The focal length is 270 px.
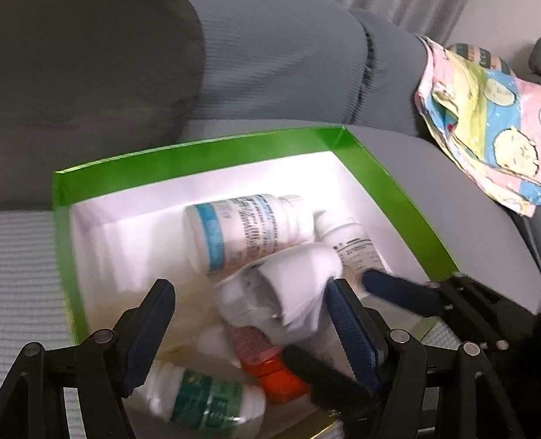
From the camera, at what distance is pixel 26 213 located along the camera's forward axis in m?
0.173

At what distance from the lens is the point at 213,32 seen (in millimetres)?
293

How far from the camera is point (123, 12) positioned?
154 mm

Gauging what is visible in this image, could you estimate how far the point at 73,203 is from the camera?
158 mm

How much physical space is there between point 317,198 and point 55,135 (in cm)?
23.9

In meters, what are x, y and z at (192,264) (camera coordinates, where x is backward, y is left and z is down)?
(-0.196, 0.059, 0.035)

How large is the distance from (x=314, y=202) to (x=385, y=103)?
14.16 inches

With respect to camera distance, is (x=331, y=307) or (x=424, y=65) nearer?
(x=331, y=307)

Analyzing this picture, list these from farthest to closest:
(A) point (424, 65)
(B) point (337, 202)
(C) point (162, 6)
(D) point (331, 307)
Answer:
(A) point (424, 65)
(B) point (337, 202)
(C) point (162, 6)
(D) point (331, 307)

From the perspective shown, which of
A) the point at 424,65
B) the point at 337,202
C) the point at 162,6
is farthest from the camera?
the point at 424,65

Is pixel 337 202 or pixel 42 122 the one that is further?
pixel 337 202

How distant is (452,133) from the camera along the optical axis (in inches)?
20.61

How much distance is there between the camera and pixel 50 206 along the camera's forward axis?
0.179 m

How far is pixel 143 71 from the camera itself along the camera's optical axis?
16.3cm

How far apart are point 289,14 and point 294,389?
1.514ft

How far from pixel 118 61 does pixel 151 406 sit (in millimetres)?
236

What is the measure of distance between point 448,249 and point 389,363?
13.04 inches

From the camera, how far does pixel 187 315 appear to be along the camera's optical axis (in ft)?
0.547

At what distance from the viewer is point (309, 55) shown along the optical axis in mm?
372

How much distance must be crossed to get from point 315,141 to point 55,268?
266 millimetres

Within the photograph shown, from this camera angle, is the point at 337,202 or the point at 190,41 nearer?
the point at 190,41

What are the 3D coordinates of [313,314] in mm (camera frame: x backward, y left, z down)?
(-111, -19, 41)

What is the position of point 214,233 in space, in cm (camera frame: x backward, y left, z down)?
(-17.2, 3.7, 0.9)
